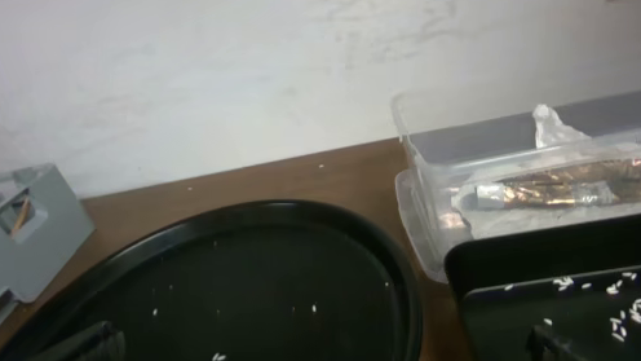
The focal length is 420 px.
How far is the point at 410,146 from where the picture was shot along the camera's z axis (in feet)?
1.131

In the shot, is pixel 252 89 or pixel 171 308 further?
pixel 252 89

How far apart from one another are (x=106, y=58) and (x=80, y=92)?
0.229 ft

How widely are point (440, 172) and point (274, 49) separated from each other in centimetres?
36.0

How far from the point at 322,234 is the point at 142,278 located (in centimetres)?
19.5

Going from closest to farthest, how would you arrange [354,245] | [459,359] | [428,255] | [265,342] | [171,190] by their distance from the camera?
[459,359], [265,342], [428,255], [354,245], [171,190]

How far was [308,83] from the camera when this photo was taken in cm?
58.9

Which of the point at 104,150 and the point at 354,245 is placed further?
the point at 104,150

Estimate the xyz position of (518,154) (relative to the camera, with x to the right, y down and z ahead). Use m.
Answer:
(0.133, -0.017, 0.282)

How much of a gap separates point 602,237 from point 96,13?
621 mm

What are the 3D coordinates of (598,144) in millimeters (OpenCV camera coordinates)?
(185, -24, 277)

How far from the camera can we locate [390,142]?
603 millimetres

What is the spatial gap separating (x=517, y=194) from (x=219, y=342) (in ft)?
0.835

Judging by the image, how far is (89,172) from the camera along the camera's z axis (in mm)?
669

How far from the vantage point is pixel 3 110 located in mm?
625

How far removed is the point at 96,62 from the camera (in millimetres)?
587

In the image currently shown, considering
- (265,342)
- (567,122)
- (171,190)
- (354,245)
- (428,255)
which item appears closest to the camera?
(265,342)

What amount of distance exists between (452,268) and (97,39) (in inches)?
21.42

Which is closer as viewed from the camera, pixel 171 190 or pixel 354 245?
pixel 354 245

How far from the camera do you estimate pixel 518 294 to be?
1.011 feet

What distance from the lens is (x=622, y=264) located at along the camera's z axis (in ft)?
1.001

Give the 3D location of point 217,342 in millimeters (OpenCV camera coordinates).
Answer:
(-83, 130, 334)

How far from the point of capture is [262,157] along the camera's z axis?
0.644m
